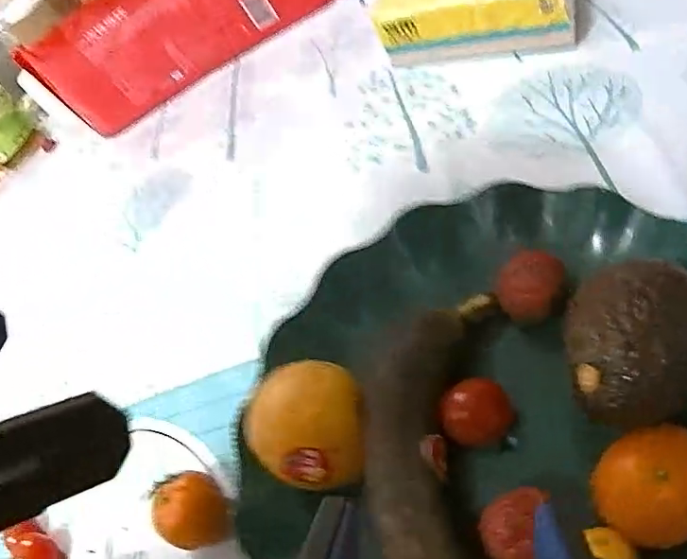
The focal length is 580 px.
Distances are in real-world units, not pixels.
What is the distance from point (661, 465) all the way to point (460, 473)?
8.2cm

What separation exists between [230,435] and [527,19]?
0.31m

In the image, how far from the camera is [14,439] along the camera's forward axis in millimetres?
89

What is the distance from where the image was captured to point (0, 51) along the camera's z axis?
1.870 ft

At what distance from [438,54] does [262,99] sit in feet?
0.50

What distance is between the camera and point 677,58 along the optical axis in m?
0.30

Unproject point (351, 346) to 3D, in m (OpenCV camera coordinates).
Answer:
(0.003, 0.032, 0.272)

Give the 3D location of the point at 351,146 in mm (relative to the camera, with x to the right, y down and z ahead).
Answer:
(3, -88, 374)

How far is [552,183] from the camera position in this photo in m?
0.29

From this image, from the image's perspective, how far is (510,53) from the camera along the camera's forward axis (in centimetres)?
36.1

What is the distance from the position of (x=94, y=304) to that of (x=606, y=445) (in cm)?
36.6

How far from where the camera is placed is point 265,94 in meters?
0.46

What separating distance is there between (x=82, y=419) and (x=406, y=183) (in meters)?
0.26

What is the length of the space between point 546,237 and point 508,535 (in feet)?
0.45

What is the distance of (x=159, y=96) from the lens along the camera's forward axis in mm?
531

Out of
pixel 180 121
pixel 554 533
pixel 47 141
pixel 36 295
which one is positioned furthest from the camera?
pixel 47 141

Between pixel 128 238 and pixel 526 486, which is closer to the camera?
pixel 526 486

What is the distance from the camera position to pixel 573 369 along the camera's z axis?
177mm

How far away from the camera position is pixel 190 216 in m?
0.41

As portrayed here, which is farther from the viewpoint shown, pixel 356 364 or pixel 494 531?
pixel 356 364

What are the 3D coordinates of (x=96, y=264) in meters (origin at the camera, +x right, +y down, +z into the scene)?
(-0.202, -0.017, 0.441)

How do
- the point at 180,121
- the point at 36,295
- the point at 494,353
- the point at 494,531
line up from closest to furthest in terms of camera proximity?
the point at 494,531 → the point at 494,353 → the point at 36,295 → the point at 180,121

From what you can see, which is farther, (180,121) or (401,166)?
(180,121)
